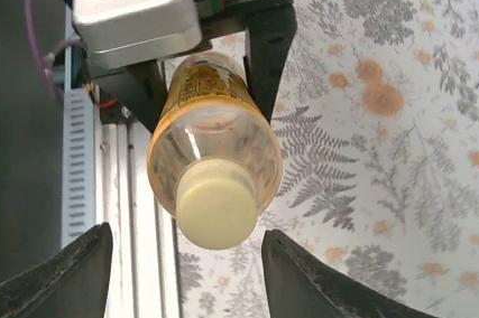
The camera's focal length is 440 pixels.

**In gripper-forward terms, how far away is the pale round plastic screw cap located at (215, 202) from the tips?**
The fingertips would draw even with the pale round plastic screw cap located at (215, 202) after a forward move of 0.011 meters.

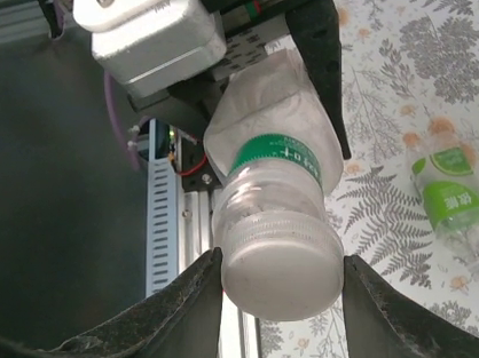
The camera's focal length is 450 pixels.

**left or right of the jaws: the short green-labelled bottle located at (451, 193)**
Aligning the TCP with the short green-labelled bottle located at (451, 193) requires a shift to the right.

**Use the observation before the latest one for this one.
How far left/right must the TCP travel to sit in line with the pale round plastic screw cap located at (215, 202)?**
The off-center distance of the pale round plastic screw cap located at (215, 202) from the gripper centerline is 0.010 meters to the right.

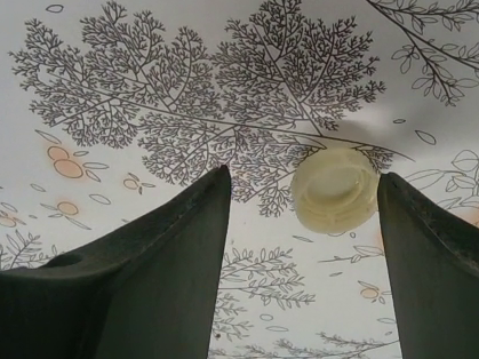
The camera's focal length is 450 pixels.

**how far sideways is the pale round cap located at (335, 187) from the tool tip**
Seen from the wrist camera, the pale round cap located at (335, 187) is offset from the fingertips by 0.011 meters to the right.

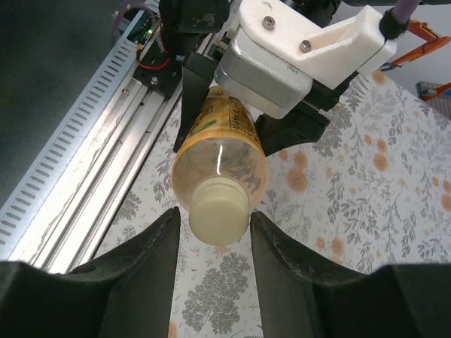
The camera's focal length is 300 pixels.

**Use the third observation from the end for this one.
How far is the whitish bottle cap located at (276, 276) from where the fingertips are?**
Measured from the fingertips, the whitish bottle cap located at (276, 276) is 0.011 meters away.

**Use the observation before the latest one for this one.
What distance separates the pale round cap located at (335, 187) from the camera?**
The camera sees the pale round cap located at (335, 187) at a depth of 0.162 meters.

